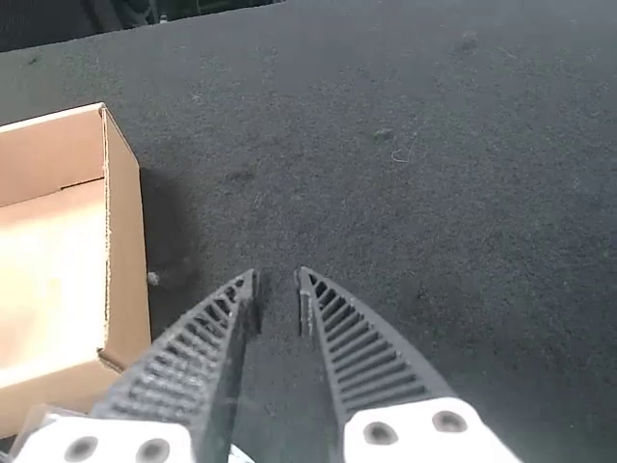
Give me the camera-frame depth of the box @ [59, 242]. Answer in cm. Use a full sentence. Looking through the camera, the box @ [59, 242] is about 24.2 centimeters away.
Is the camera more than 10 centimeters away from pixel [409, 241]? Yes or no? Yes.
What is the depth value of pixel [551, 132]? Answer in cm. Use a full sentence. From the lens, pixel [551, 132] is about 25.2 centimeters away.
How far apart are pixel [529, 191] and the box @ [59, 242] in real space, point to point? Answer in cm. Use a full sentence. From pixel [529, 191] to the box @ [59, 242] it is 25.5 centimeters.
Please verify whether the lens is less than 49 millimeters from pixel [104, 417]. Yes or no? No.
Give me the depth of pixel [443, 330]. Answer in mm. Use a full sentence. The estimated depth of pixel [443, 330] from the camera is 196 millimeters.
